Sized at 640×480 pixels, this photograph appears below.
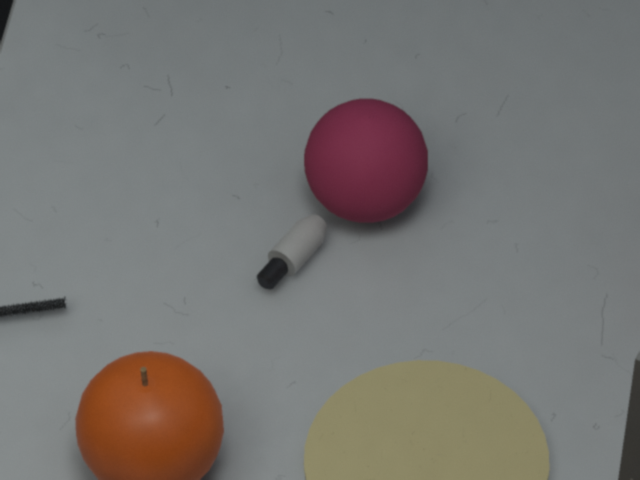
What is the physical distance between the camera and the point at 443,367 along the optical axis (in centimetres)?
107.4

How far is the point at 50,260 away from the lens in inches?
44.12

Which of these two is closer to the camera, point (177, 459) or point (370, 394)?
point (177, 459)

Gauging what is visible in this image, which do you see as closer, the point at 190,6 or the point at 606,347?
the point at 606,347

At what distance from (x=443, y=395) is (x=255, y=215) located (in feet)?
0.445

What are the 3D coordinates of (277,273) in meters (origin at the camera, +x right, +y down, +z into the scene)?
(-0.019, 0.015, 1.100)

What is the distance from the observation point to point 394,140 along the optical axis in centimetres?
109.5

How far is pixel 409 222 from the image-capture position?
1133mm

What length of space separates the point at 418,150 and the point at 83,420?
205mm

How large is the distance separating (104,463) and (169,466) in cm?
2.7

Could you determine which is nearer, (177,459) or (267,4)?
(177,459)

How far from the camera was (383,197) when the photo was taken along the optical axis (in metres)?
1.098

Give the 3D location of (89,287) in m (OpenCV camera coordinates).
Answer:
(-0.104, 0.021, 1.110)

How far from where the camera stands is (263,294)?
1.106 m

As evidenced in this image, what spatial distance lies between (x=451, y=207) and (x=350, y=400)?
0.123 m

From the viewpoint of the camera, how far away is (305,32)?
1213mm

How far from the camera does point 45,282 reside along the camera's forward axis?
43.80 inches
